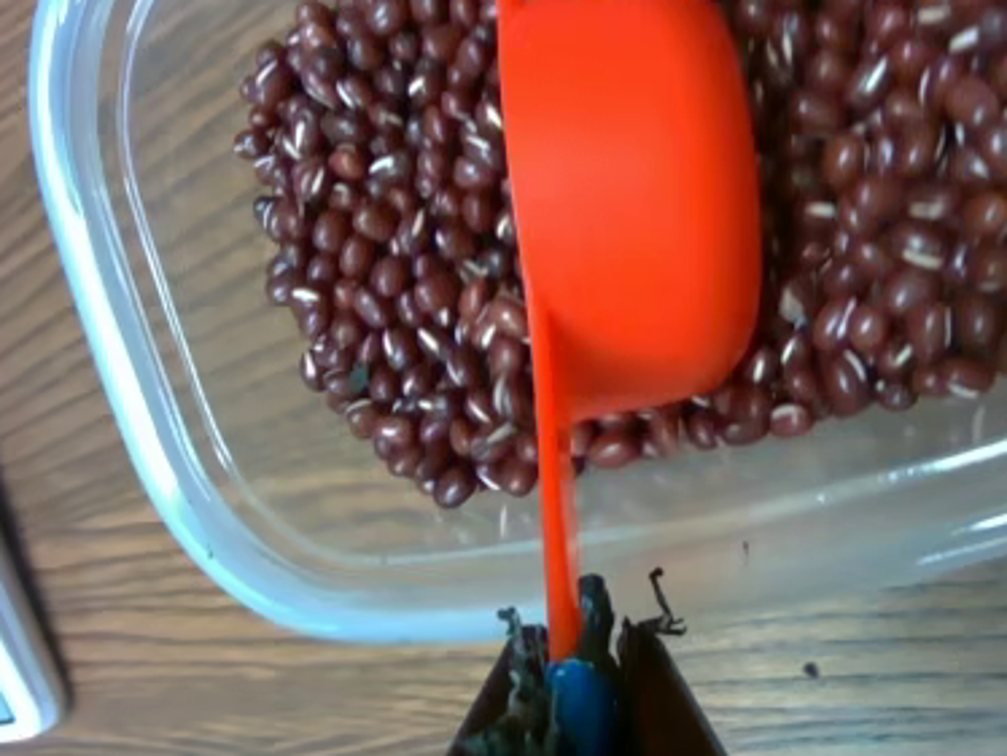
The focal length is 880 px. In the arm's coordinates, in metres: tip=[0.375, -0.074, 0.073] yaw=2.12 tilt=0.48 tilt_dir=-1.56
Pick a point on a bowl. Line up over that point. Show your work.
Bowl: pixel (903, 496)
Where the gripper would land: (787, 463)
Offset right in the image ≈ 0.023 m
Offset up in the image ≈ -0.003 m
Image right, in the arm's axes = (cos(yaw), sin(yaw)) = (cos(2.12), sin(2.12)) = (-0.522, 0.853)
Image up, in the arm's axes = (-sin(yaw), cos(yaw)) = (-0.853, -0.522)
Move = offset right × image right + offset up × image up = 0.023 × (-0.522, 0.853) + (-0.003) × (-0.853, -0.522) = (-0.009, 0.021) m
Target = tip + move = (0.375, -0.074) + (-0.009, 0.021) = (0.366, -0.053) m
Distance to move = √((-0.009)² + 0.021²) = 0.023 m
Already lined up (within 0.02 m)? 0.023 ≥ 0.02, so no
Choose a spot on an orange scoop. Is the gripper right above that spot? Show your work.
Orange scoop: pixel (623, 79)
Where the gripper would land: (787, 463)
Offset right in the image ≈ -0.008 m
Offset up in the image ≈ 0.065 m
Image right, in the arm's axes = (cos(yaw), sin(yaw)) = (cos(2.12), sin(2.12)) = (-0.522, 0.853)
Image up, in the arm's axes = (-sin(yaw), cos(yaw)) = (-0.853, -0.522)
Move = offset right × image right + offset up × image up = -0.008 × (-0.522, 0.853) + 0.065 × (-0.853, -0.522) = (-0.051, -0.041) m
Target = tip + move = (0.375, -0.074) + (-0.051, -0.041) = (0.324, -0.115) m
Distance to move = √((-0.051)² + (-0.041)²) = 0.065 m
Lined up (within 0.02 m)? 0.065 ≥ 0.02, so no
